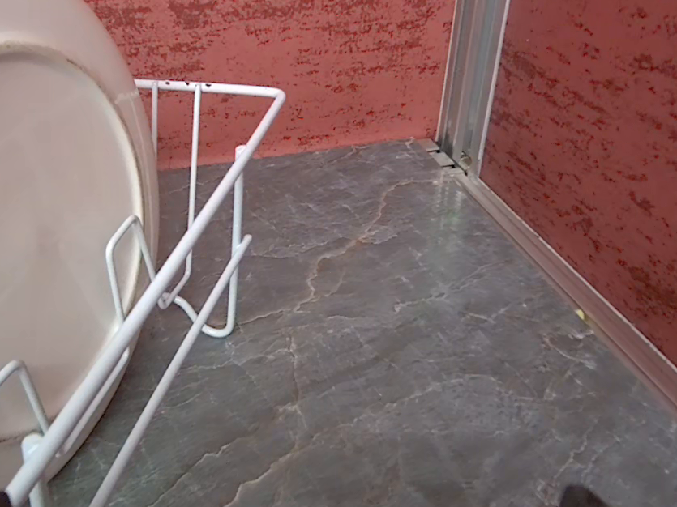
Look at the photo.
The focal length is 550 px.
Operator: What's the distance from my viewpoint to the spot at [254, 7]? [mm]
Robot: 427mm
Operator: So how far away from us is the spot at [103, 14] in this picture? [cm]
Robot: 39.0cm
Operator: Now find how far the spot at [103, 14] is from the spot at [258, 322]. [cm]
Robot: 25.9cm
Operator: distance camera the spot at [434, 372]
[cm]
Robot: 29.3cm
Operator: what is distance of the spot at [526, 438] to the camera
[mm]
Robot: 268mm
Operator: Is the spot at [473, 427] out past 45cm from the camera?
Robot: no
